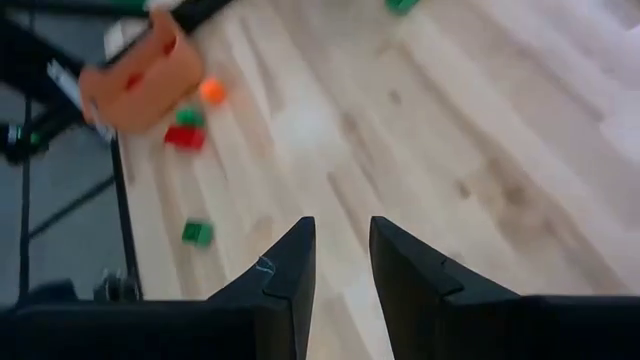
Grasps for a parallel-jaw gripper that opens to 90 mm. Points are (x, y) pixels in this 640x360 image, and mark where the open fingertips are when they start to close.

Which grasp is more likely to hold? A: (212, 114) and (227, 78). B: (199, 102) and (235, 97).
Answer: A

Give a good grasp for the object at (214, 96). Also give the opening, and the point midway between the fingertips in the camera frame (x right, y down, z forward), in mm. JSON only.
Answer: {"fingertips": [[200, 110], [235, 78]], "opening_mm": 77, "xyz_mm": [-164, -134, 526]}

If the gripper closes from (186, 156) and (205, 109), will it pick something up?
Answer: Yes

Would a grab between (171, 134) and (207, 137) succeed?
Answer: Yes

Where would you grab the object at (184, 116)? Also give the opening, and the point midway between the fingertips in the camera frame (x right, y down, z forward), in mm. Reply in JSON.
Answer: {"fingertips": [[176, 155], [205, 110]], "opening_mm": 86, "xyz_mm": [-206, -72, 523]}

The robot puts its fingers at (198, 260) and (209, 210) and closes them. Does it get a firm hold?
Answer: Yes

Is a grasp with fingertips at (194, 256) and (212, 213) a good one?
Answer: Yes

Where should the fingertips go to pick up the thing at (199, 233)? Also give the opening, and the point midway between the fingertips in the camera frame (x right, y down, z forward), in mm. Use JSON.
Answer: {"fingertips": [[194, 256], [209, 212]], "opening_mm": 62, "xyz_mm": [-162, 79, 453]}

